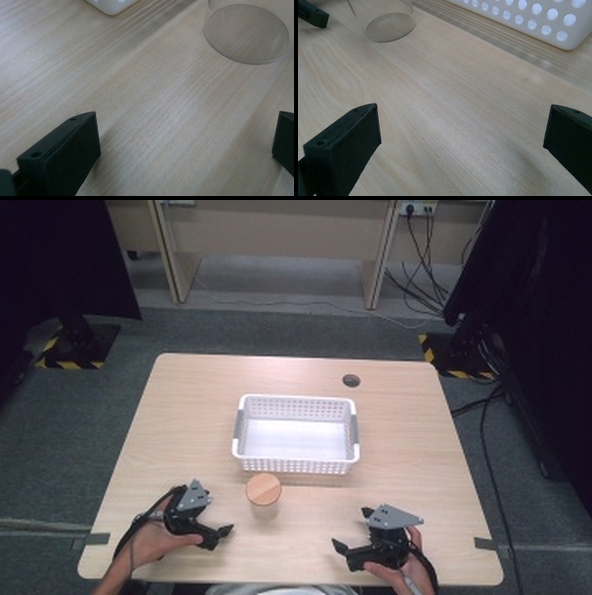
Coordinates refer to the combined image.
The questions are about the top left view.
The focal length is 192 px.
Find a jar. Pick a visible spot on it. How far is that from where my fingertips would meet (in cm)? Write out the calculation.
Where the fingertips would meet: pixel (186, 118), depth ≈ 11.4 cm
Jar: pixel (246, 33), depth ≈ 13.9 cm
Forward = object depth − fingertip depth = 13.9 − 11.4 = 2.5 cm
Right of the fingertips ≈ 4.6 cm
Down from the fingertips ≈ -6.0 cm
Total distance = √(forward² + right² + down²) = √(2.5² + 4.6² + (-6.0)²) = 8.0 cm
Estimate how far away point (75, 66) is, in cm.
12.4
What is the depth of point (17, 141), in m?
0.100
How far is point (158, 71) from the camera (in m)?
0.122
